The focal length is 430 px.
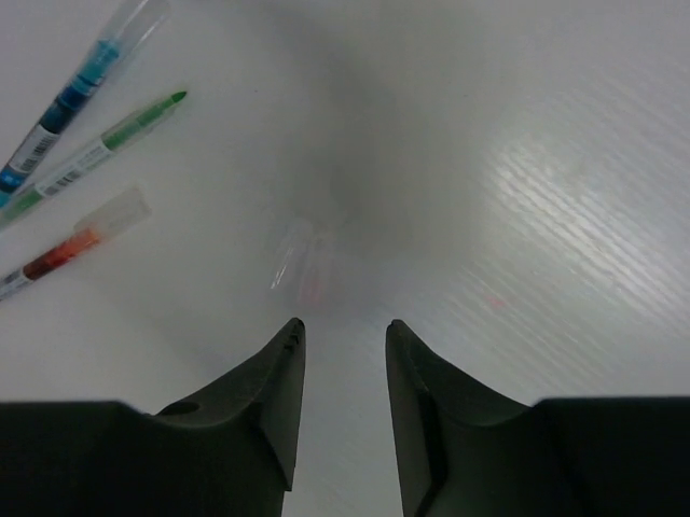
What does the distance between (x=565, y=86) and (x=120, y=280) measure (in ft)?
0.716

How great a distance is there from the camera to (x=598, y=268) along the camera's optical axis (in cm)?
16.5

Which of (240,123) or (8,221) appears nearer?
(240,123)

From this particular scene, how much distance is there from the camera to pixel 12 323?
24.2cm

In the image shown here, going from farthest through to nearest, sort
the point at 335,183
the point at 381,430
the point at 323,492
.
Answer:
the point at 323,492 → the point at 381,430 → the point at 335,183

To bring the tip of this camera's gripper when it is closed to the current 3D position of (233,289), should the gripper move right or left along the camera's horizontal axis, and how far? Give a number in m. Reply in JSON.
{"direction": "left", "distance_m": 0.054}

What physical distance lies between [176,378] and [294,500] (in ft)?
0.311

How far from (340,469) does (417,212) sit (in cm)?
14.2

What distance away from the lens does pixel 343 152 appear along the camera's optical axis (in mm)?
173

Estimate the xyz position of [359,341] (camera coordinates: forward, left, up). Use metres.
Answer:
(0.197, -0.004, -0.037)

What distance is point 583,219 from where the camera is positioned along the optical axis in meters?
0.161

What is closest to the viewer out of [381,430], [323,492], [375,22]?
[375,22]

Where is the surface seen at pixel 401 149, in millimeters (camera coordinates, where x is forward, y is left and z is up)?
(167, -20, 44)

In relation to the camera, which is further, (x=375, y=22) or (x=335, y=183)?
(x=335, y=183)

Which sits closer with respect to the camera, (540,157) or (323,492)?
(540,157)

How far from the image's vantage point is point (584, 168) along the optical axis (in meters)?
0.155

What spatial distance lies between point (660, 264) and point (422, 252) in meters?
0.090

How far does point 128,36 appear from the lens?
177mm

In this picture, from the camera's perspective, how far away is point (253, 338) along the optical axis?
209 millimetres

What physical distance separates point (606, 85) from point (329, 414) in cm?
18.3

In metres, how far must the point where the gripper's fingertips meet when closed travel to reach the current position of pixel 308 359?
0.065

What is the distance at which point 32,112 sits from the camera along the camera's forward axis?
19.8cm

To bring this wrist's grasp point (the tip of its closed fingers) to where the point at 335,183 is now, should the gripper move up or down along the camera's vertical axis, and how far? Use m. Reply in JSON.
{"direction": "up", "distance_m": 0.056}

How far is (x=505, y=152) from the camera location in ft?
0.524

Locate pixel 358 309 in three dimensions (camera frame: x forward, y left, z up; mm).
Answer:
(192, -4, -22)

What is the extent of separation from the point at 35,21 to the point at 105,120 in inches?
1.93

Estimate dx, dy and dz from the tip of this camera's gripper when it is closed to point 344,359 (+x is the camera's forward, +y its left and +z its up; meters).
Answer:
(0.053, 0.001, -0.023)
